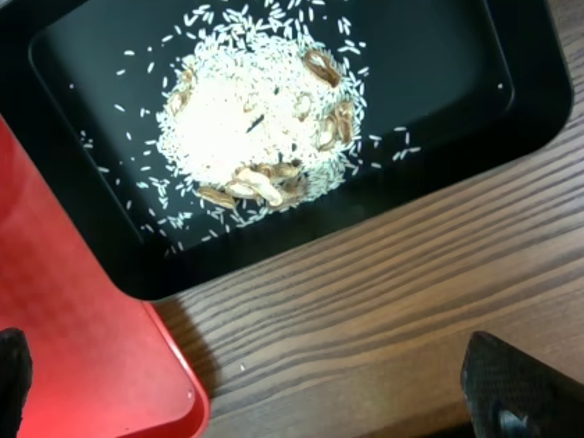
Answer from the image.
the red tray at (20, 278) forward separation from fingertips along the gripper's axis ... 20.5 cm
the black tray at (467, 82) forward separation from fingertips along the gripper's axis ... 18.1 cm
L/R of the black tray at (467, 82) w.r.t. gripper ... right
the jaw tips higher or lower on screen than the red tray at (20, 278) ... lower
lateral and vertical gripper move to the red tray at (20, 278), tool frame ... 17.1 cm left / 13.2 cm down
